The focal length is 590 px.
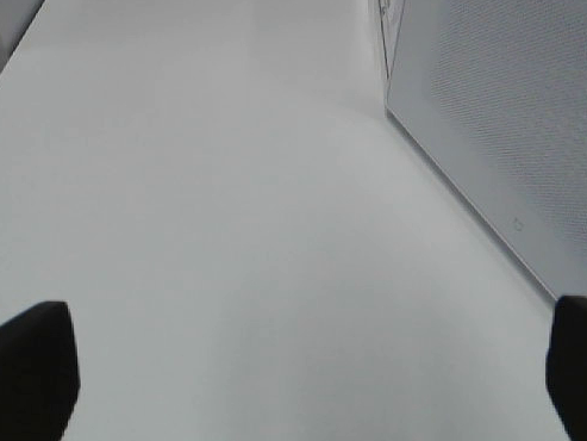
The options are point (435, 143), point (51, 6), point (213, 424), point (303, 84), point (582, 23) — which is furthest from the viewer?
point (51, 6)

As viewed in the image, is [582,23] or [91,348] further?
[91,348]

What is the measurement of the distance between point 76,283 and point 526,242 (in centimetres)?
31.9

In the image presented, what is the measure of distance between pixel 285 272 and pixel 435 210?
0.430 feet

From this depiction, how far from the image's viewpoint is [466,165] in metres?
0.463

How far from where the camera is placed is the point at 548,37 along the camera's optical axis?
1.108 feet

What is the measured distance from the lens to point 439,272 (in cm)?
42.3

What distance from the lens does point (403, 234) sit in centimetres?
44.5

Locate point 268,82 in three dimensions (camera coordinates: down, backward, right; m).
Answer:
(-0.133, -0.564, -0.024)

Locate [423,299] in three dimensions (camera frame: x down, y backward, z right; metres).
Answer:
(0.055, -0.409, 0.090)

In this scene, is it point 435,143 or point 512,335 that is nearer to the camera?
point 512,335

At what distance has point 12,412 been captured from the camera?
0.329ft

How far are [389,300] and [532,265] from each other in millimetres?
108

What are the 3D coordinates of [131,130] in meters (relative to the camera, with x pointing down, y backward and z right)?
(-0.079, -0.518, -0.142)

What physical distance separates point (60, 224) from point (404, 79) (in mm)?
299

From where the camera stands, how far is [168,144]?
19.95 inches

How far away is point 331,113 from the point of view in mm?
535

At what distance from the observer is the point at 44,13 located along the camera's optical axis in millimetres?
637

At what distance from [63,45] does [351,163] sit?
327 mm

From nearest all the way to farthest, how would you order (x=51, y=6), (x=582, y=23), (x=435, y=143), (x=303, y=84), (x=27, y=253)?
(x=582, y=23), (x=27, y=253), (x=435, y=143), (x=303, y=84), (x=51, y=6)

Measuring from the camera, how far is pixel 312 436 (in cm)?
35.0

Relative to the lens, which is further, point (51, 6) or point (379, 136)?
point (51, 6)

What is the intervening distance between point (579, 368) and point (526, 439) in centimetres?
27.2
